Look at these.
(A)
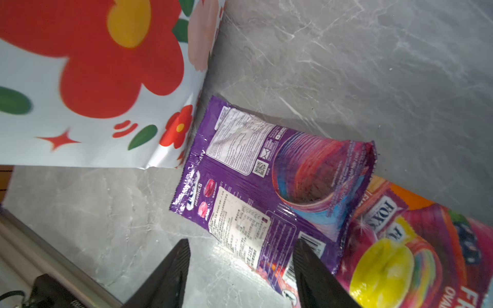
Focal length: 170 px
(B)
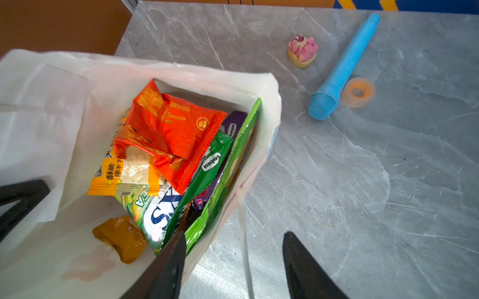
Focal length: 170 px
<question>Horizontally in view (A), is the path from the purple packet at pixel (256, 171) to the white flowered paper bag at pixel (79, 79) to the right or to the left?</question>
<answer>left</answer>
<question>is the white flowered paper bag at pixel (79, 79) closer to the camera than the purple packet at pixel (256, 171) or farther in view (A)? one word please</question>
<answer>closer</answer>
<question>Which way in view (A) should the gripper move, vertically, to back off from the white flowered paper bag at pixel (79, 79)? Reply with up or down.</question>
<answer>down</answer>
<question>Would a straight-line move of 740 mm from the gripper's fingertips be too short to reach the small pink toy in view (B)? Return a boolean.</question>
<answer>false</answer>
